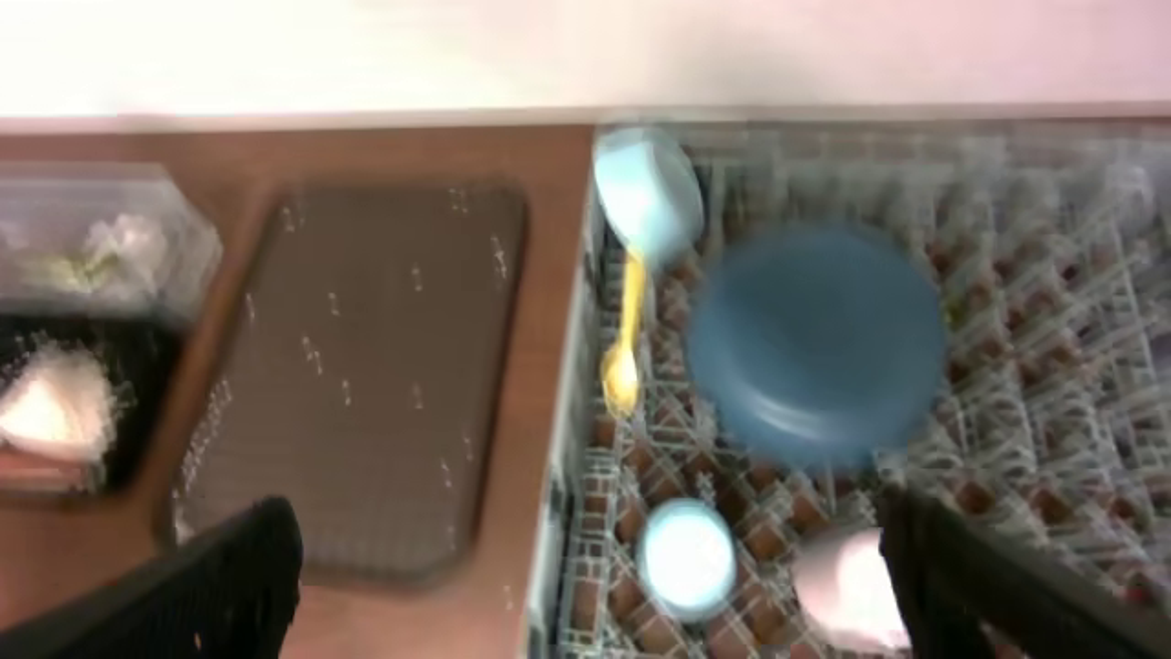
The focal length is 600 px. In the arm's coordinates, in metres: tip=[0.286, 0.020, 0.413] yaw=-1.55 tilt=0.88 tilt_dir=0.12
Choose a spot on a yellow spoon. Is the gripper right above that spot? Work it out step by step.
Yellow spoon: at (619, 365)
Where the gripper would land: (643, 598)
Gap right in the image ≈ -0.013 m
Gap up in the image ≈ 0.185 m
Image right, in the arm's axes = (cos(yaw), sin(yaw)) = (cos(-1.55), sin(-1.55)) = (0.021, -1.000)
Image up, in the arm's axes = (-sin(yaw), cos(yaw)) = (1.000, 0.021)
Move = gap right × image right + gap up × image up = -0.013 × (0.021, -1.000) + 0.185 × (1.000, 0.021) = (0.185, 0.017) m
Target = tip + move = (0.286, 0.020) + (0.185, 0.017) = (0.471, 0.037) m
Length of the move = √(0.185² + 0.017²) = 0.186 m
Lined up (within 0.02 m)? 0.186 ≥ 0.02, so no
